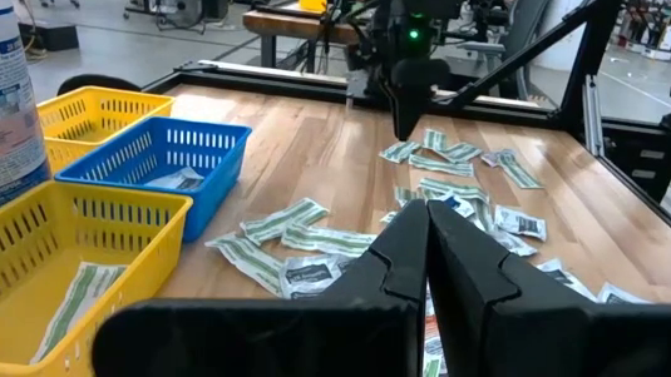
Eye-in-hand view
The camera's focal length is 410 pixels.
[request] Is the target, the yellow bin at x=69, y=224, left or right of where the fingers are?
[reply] Left.
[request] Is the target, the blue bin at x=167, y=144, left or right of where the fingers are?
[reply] Left.
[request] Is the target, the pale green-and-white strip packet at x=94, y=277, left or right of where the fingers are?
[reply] Left.
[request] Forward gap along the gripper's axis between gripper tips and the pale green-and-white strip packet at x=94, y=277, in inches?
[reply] About 5.8 inches.
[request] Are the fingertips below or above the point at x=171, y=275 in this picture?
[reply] Above.
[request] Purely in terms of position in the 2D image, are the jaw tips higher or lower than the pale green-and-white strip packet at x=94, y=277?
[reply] Higher.
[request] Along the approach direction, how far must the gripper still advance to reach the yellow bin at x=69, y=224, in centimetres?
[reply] About 18.1 centimetres.
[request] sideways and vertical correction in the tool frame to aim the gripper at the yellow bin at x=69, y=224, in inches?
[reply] Left: 10.3 inches / down: 4.1 inches.
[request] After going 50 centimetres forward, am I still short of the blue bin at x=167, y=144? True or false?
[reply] False.
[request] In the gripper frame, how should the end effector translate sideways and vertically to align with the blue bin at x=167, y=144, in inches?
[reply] Left: 10.2 inches / down: 3.4 inches.
